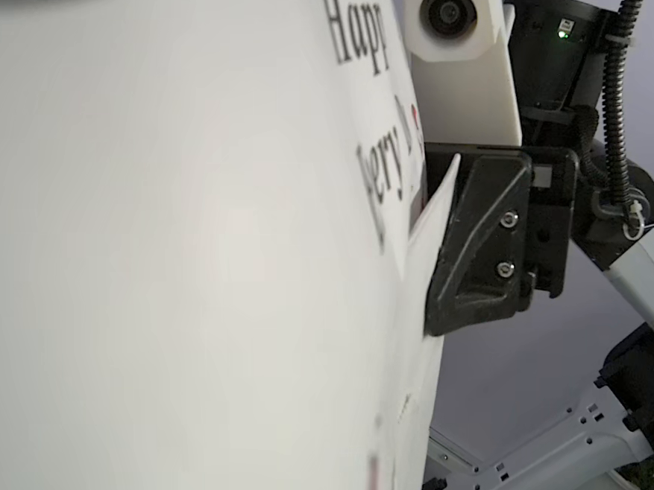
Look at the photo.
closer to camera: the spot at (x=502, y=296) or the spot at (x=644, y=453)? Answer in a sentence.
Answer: The closer one is the spot at (x=502, y=296).
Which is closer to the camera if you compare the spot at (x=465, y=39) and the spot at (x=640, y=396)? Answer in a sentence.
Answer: The nearer one is the spot at (x=465, y=39).
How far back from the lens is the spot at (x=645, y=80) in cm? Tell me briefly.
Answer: About 61.2cm.
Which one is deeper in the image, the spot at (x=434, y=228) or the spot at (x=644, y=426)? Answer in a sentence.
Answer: The farther one is the spot at (x=644, y=426).
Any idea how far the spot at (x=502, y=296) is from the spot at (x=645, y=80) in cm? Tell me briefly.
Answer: Around 58.4cm.
